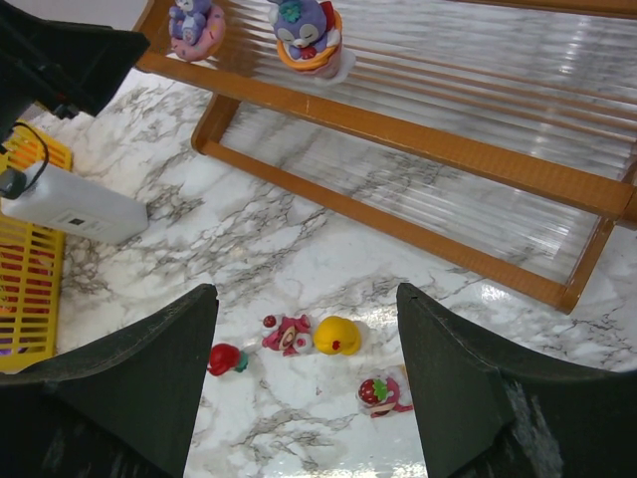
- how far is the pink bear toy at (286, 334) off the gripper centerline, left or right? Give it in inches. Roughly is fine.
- Left: 1 inch
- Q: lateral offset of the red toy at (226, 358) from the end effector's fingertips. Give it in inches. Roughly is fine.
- Left: 4 inches
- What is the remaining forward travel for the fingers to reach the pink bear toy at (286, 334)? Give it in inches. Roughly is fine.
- 4 inches
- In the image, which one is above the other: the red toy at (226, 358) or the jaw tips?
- The jaw tips
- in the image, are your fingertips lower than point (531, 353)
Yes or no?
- No
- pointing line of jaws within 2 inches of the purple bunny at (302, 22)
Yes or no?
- Yes
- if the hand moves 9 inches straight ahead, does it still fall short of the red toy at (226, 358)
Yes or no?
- No
